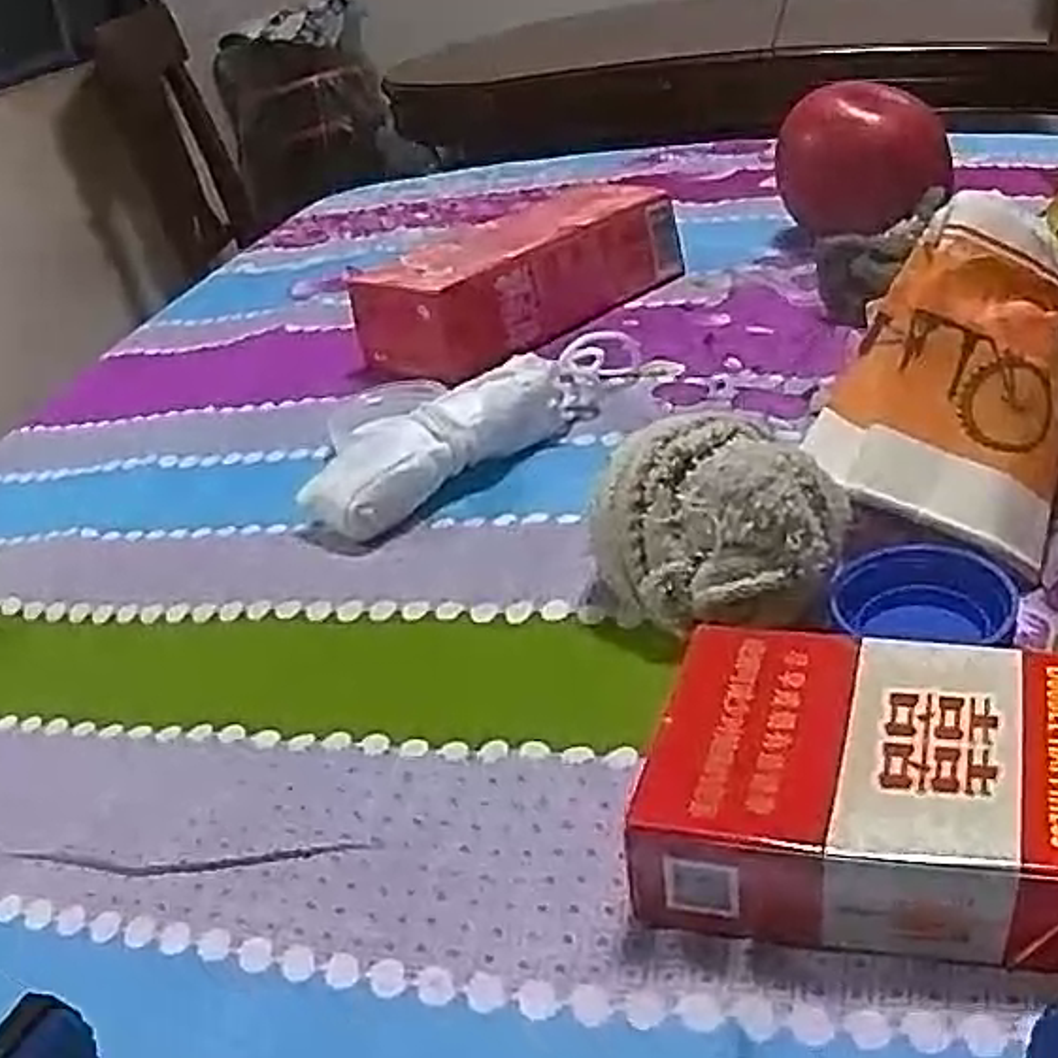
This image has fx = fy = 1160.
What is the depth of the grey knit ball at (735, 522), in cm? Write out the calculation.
True span ≈ 5.4 cm
Endpoints: (590, 532), (851, 515)
Span in pixels = √((851 - 590)² + (532 - 515)²) = 262 px
Depth = focal length × true span / span in pixels = 1160 × 5.4 / 262 = 23.9 cm
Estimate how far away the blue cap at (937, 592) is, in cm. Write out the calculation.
True span ≈ 3.9 cm
Endpoints: (832, 585), (1021, 598)
Span in pixels = √((1021 - 832)² + (598 - 585)²) = 189 px
Depth = focal length × true span / span in pixels = 1160 × 3.9 / 189 = 23.9 cm
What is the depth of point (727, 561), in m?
0.22
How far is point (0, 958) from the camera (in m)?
0.19
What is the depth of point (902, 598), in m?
0.23
